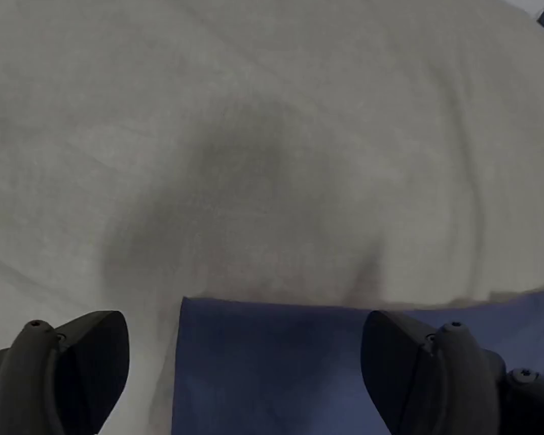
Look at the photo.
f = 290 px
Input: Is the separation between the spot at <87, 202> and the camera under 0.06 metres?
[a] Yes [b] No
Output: b
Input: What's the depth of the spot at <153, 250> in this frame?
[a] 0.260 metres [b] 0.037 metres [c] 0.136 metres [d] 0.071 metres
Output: c
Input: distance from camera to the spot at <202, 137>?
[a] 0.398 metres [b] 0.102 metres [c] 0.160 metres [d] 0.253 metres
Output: c
